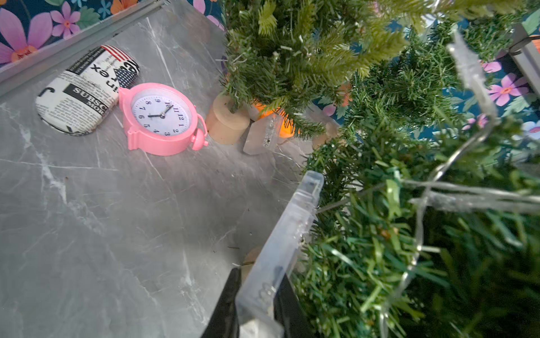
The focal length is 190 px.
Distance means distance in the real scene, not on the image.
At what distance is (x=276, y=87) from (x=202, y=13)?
0.52 m

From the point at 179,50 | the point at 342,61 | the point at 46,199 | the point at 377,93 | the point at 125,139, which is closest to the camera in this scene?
the point at 342,61

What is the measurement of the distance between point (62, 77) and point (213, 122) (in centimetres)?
20.2

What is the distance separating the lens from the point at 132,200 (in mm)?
257

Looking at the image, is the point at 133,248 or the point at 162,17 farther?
the point at 162,17

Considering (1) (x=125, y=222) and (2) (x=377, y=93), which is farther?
(2) (x=377, y=93)

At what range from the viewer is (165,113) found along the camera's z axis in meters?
0.30

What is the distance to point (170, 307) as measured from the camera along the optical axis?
0.23 metres

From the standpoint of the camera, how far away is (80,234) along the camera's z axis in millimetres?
217

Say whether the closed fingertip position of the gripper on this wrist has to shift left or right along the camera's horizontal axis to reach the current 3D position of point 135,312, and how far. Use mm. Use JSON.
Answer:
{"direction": "left", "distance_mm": 142}

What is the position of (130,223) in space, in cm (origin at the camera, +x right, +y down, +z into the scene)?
(-17.0, 6.4, 24.5)

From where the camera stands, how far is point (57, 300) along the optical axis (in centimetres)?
18.8

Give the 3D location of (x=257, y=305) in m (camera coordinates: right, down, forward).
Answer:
(-0.001, 0.044, 0.065)

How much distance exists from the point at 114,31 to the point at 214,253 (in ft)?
1.43

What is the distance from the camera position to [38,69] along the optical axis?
279mm

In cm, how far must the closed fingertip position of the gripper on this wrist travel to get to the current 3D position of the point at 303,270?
8.5

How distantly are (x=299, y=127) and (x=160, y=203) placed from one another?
22.8 centimetres

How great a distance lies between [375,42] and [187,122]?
0.28 metres

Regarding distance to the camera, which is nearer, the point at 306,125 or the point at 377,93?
the point at 306,125

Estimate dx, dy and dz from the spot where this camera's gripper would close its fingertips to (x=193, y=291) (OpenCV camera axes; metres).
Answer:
(-0.089, 0.099, 0.154)

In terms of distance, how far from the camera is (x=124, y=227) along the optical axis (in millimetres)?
241

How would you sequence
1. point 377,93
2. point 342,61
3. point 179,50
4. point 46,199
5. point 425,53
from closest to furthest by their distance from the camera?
point 342,61 < point 46,199 < point 425,53 < point 377,93 < point 179,50

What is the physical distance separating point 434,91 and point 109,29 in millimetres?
610

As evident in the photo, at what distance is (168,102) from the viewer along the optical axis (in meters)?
0.32

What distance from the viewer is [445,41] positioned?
31.4 centimetres

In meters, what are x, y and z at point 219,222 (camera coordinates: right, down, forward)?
(-0.066, 0.079, 0.305)

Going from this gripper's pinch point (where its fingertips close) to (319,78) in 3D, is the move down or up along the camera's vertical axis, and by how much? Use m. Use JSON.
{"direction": "up", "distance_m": 0.129}
